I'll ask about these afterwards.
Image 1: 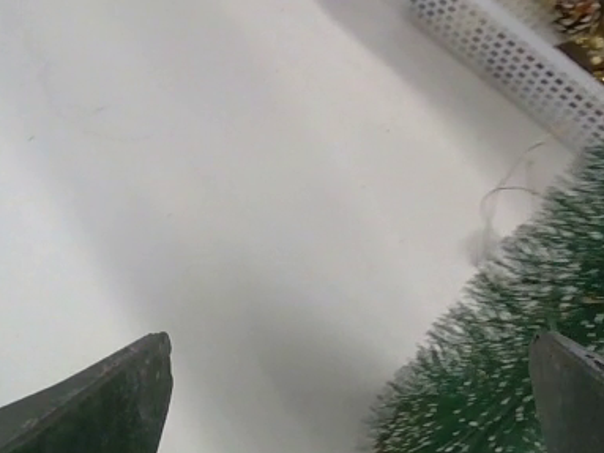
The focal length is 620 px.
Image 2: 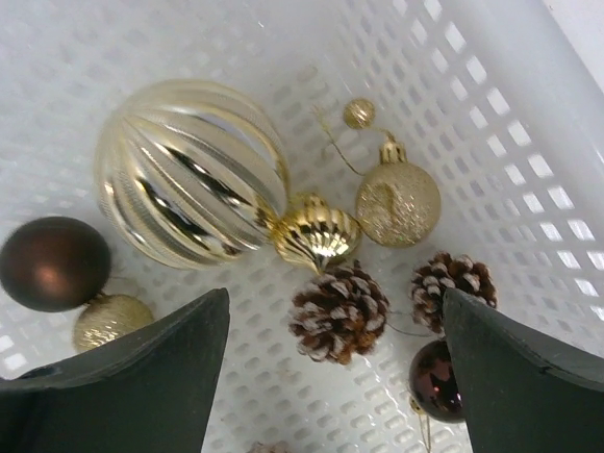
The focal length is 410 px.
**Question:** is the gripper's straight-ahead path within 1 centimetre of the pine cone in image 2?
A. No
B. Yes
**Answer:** A

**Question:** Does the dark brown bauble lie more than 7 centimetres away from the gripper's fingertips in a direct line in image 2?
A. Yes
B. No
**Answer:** A

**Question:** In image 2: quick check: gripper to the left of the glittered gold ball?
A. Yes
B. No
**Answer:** B

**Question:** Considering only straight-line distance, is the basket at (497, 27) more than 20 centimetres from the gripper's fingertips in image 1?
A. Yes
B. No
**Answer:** A

